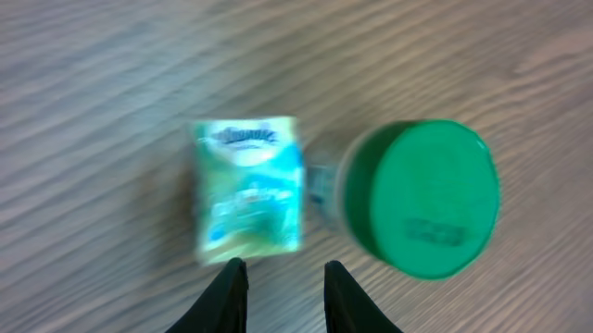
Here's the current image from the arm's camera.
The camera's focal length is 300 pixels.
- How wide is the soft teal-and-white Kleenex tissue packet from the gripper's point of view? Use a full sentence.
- In reality, the soft teal-and-white Kleenex tissue packet is 2.0 in wide.
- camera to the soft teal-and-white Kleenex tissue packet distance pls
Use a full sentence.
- Along the camera's viewing axis, the soft teal-and-white Kleenex tissue packet is 5.7 in out.
